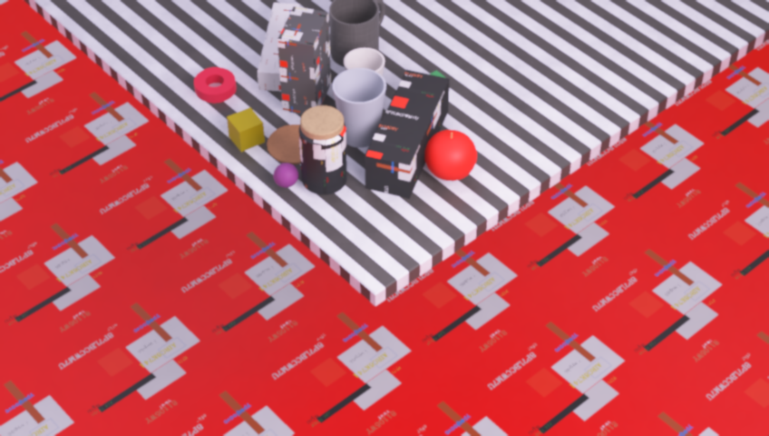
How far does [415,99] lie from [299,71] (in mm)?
196

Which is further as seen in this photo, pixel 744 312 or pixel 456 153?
pixel 744 312

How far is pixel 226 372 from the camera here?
3.217 meters

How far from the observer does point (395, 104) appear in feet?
7.892

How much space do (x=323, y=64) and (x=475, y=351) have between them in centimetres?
100.5

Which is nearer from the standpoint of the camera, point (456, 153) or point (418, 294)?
point (456, 153)

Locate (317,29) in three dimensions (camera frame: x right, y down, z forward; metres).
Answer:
(-0.108, -0.306, 2.408)

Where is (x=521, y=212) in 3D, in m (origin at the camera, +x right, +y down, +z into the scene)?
(0.329, -0.014, 3.548)

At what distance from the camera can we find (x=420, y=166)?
2384 millimetres

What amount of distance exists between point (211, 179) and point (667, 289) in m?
1.126

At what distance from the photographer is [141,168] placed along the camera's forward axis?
11.980 feet

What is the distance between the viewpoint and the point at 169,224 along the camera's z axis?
3.520 m

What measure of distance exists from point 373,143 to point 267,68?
0.288 metres

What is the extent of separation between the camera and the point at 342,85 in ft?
7.934

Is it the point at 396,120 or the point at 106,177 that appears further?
the point at 106,177

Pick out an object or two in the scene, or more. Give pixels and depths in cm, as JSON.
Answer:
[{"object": "mug", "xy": [354, 26], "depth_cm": 251.3}, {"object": "cup", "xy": [360, 104], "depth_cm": 235.7}]

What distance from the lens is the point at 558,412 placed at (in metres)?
3.144

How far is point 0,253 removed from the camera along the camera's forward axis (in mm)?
3457
